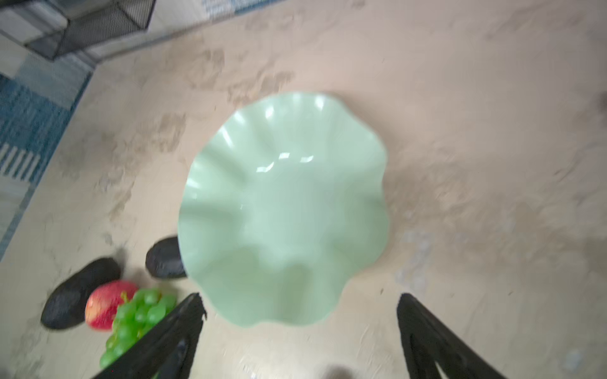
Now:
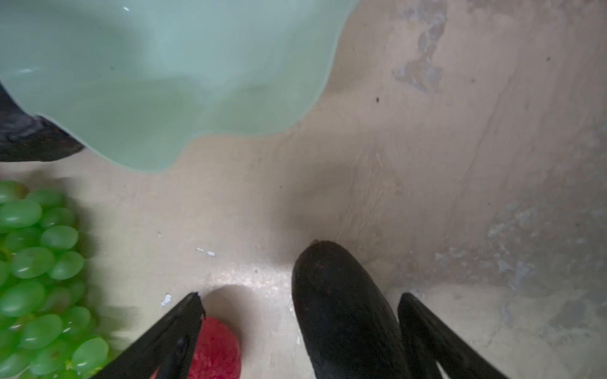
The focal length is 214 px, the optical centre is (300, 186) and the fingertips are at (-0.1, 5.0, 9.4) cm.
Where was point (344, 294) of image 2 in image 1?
out of view
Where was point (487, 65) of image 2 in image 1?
[462, 286]
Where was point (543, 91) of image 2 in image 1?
[509, 318]
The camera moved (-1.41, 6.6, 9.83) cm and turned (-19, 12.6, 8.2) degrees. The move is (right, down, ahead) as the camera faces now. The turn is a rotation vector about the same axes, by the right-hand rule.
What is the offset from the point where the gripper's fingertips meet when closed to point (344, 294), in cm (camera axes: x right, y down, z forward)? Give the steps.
In image 1: out of view, so can't triangulate
Depth: about 10.7 cm
Right of the camera: about 2.2 cm
Down from the camera: about 5.1 cm
From the fingertips = (right, down, depth) - fingertips = (2.2, 5.1, 10.7) - (-0.1, 5.0, 9.4) = (2.3, 0.1, 1.3) cm
Between the fingers? maybe
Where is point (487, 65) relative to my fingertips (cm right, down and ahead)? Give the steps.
In image 1: (462, 286)
Lens distortion: small, but non-square pixels can throw off triangulation
Depth: about 13.5 cm
Right of the camera: about 11.9 cm
Down from the camera: about -7.2 cm
From the fingertips = (right, down, depth) - fingertips = (11.9, -7.2, 13.5) - (-0.1, 5.0, 9.4) = (12.0, -12.2, 4.1) cm
Between the fingers? no
